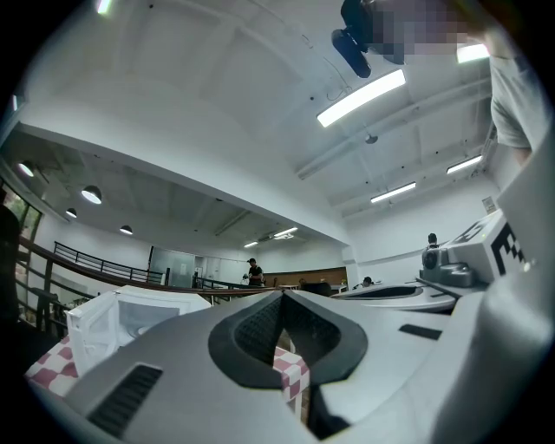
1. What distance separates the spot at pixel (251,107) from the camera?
About 177.6 centimetres.
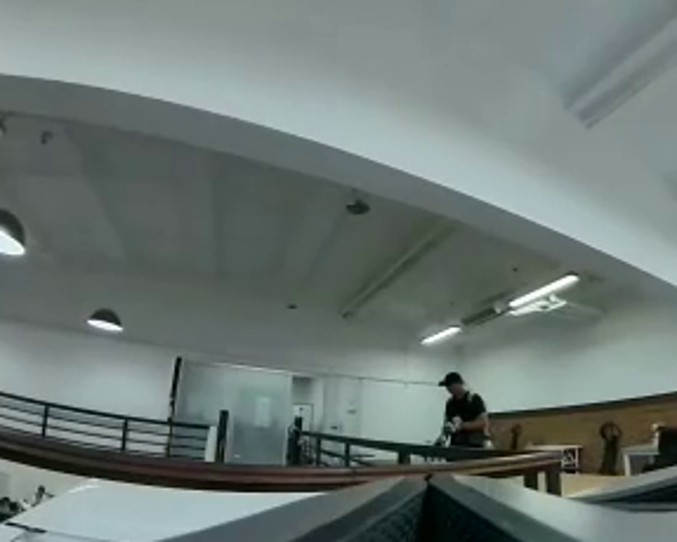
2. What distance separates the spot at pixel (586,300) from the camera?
About 442.5 centimetres.
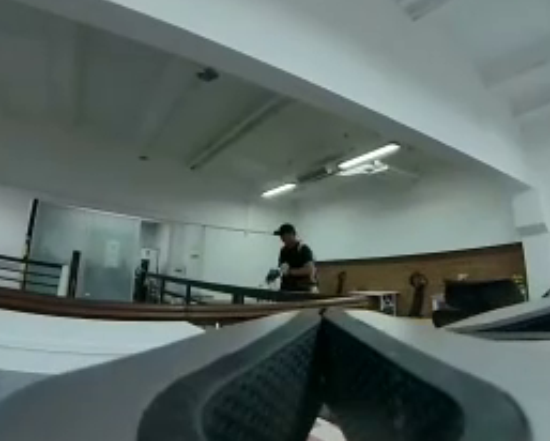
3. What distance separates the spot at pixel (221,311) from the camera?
About 129.2 centimetres.
